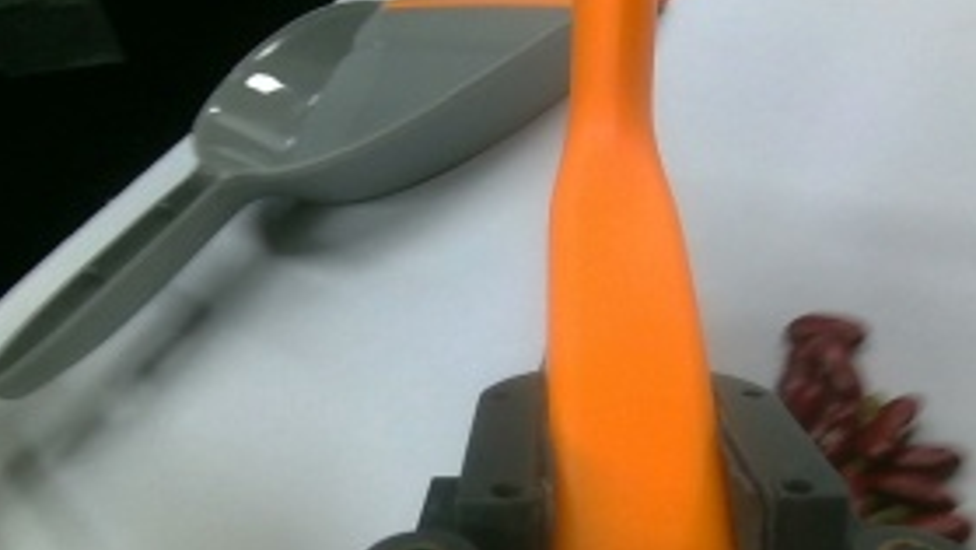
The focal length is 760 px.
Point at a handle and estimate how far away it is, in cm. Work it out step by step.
Pixel: (138, 264)
Endpoints: (5, 393), (218, 180)
Span in the image = sqrt((218 - 5)^2 + (393 - 180)^2) = 301 px
True span ≈ 9.7 cm
Depth = focal length * true span / span in the image = 760 * 9.7 / 301 = 24.5 cm
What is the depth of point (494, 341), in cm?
20.8
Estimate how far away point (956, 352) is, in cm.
14.7
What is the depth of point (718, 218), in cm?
19.7
